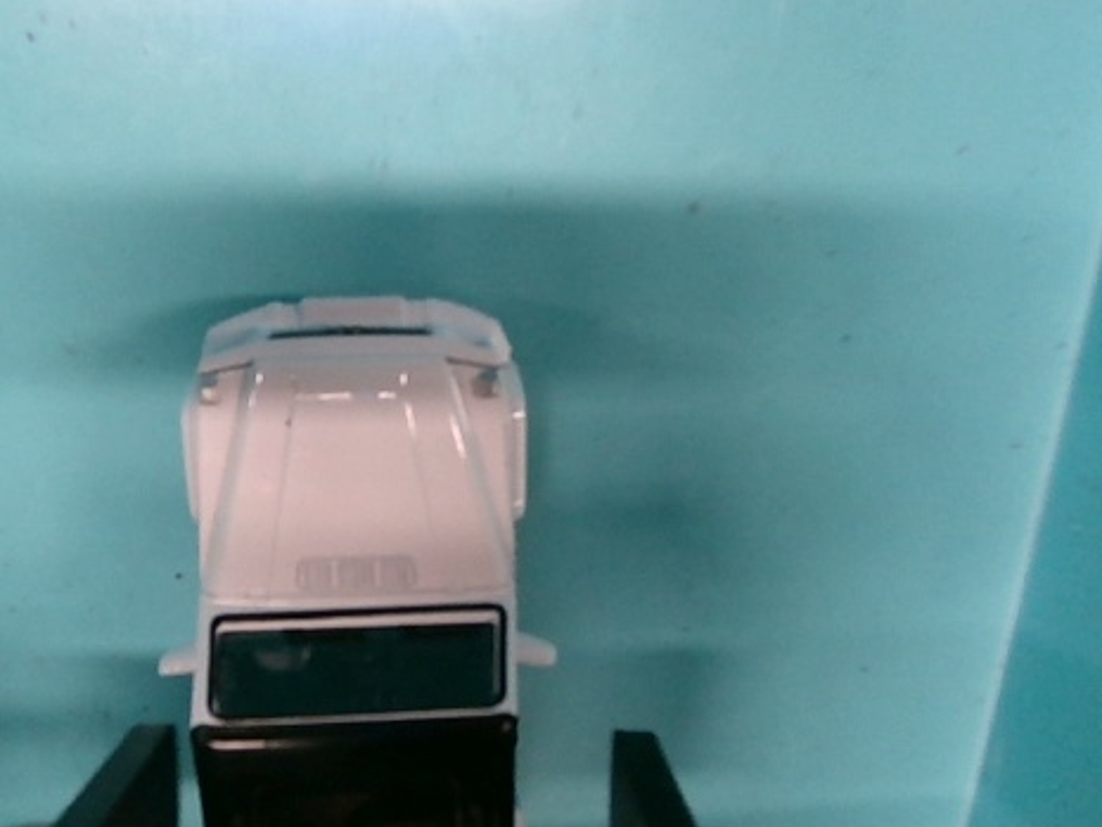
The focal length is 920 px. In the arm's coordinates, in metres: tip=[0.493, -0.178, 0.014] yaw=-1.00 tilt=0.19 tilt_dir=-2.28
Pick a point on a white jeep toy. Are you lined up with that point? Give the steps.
White jeep toy: at (356, 550)
Going straight down, the gripper lands at: (400, 769)
Offset right in the picture ≈ -0.005 m
Offset up in the picture ≈ 0.054 m
Picture right, in the arm's axes = (cos(yaw), sin(yaw)) = (cos(-1.00), sin(-1.00)) = (0.540, -0.841)
Picture up, in the arm's axes = (-sin(yaw), cos(yaw)) = (0.841, 0.540)
Move = offset right × picture right + offset up × picture up = -0.005 × (0.540, -0.841) + 0.054 × (0.841, 0.540) = (0.043, 0.033) m
Target = tip + move = (0.493, -0.178) + (0.043, 0.033) = (0.536, -0.145) m
Length of the move = √(0.043² + 0.033²) = 0.054 m
Lined up (within 0.02 m)? 0.054 ≥ 0.02, so no
